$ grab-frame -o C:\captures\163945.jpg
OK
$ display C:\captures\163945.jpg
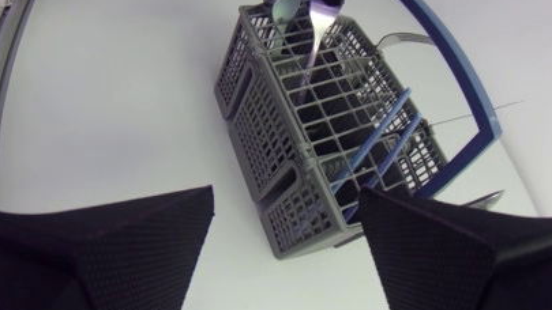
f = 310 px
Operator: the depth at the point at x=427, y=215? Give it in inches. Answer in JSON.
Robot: {"result_in": 2.6}
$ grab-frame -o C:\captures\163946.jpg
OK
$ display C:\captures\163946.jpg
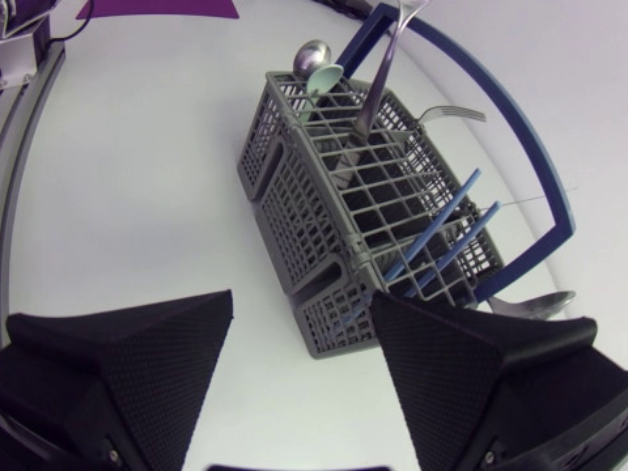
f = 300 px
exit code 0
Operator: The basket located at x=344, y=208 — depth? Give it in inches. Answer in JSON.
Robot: {"result_in": 6.9}
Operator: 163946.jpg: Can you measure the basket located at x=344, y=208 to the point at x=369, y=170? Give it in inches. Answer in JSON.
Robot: {"result_in": 2.0}
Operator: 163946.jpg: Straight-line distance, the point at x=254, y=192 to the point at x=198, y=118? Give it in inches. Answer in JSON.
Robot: {"result_in": 5.2}
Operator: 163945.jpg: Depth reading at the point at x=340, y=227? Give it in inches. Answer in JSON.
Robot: {"result_in": 7.5}
